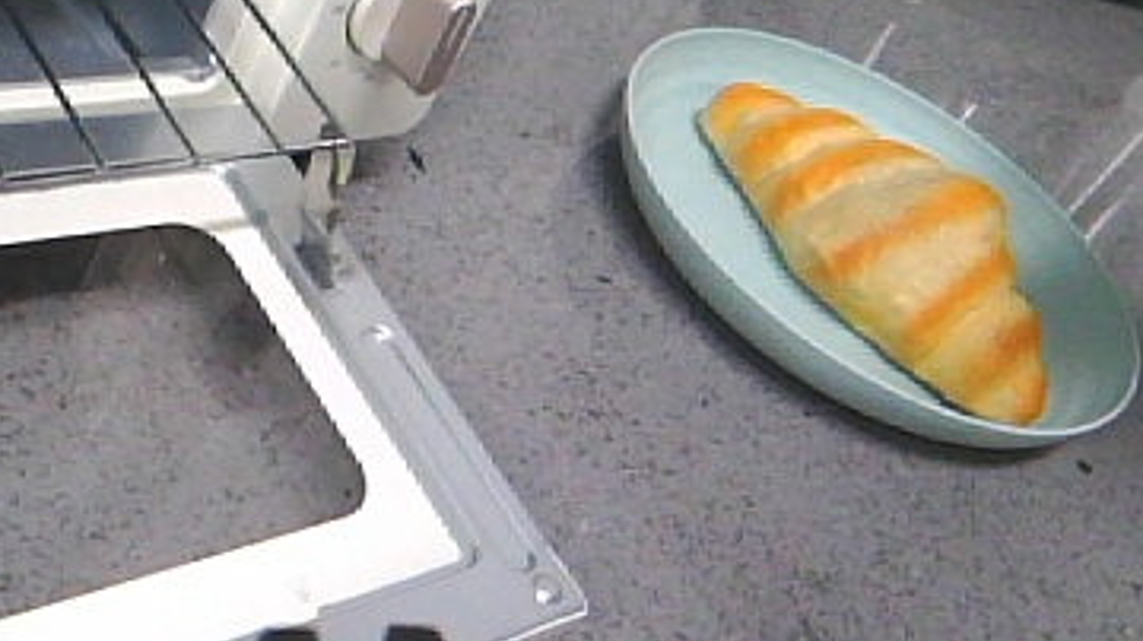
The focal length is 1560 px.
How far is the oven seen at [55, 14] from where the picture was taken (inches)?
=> 16.9 inches
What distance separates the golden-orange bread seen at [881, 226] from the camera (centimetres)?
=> 51.2 centimetres
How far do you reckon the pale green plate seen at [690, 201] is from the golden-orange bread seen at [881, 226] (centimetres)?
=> 6.1 centimetres
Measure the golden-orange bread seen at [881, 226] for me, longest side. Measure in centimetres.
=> 14.1 centimetres
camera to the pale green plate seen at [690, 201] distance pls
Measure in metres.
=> 0.525 metres
